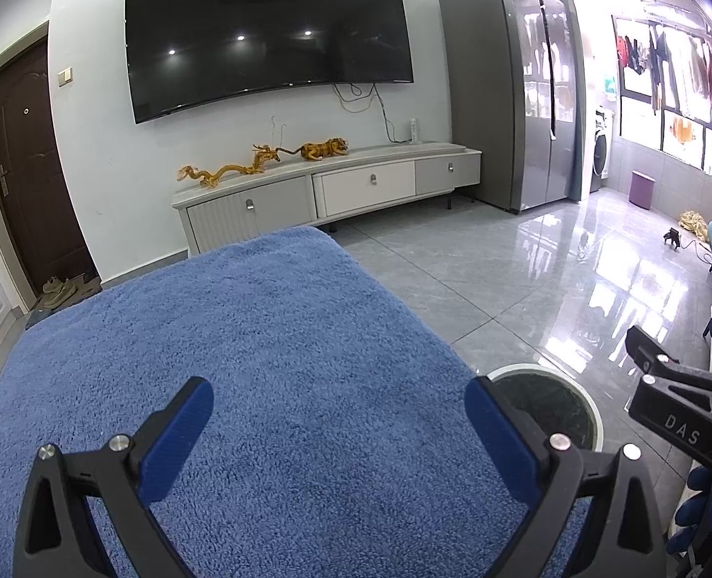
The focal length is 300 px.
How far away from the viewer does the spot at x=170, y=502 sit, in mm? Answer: 130
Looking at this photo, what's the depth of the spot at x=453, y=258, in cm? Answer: 131.1
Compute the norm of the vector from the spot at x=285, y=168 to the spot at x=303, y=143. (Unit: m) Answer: 0.264
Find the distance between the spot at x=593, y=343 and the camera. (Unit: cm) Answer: 78.9
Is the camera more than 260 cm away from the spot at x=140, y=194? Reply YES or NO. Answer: NO.
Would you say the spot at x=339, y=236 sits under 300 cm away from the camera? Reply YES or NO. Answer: YES.
